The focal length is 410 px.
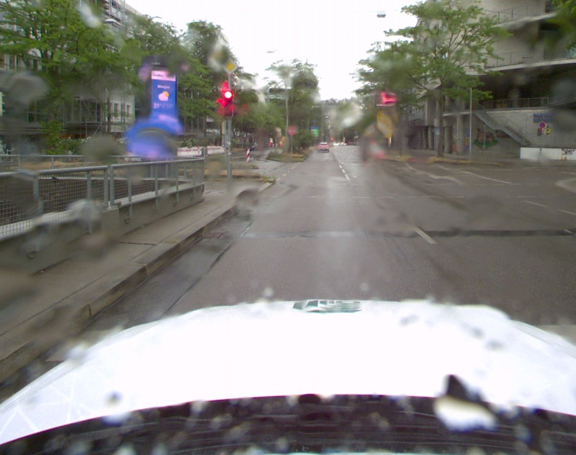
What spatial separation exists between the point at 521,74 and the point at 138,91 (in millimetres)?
36868

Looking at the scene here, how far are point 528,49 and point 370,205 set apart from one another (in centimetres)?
3448

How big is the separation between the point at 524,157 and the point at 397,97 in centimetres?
1369

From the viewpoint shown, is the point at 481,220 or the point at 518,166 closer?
the point at 481,220

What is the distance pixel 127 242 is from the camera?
6.40 metres

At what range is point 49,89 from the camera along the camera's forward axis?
28.1m

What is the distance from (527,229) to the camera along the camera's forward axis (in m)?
7.24

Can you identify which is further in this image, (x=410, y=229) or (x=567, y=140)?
(x=567, y=140)

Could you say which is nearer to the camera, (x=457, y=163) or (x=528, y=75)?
(x=457, y=163)

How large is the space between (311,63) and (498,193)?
1456 inches

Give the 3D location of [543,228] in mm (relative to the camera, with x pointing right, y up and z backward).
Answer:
(4582, -29, -7135)

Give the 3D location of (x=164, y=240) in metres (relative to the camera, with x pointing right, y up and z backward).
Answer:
(-1.84, -0.15, -6.56)

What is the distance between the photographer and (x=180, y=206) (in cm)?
927

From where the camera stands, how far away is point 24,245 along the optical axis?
4.75 metres

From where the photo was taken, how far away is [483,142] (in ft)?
136

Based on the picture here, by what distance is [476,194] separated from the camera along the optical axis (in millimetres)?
12632

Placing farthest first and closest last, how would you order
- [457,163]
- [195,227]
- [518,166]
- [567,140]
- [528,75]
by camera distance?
[528,75] > [567,140] > [457,163] > [518,166] > [195,227]

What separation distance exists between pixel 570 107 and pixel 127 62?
1480 inches

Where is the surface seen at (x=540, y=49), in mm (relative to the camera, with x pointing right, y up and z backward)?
(25149, 17138, -36404)

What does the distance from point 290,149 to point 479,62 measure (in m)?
22.8

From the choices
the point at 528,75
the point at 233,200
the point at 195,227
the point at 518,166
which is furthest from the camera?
the point at 528,75

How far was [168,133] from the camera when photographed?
1720 centimetres

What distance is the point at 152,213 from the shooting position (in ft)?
25.7
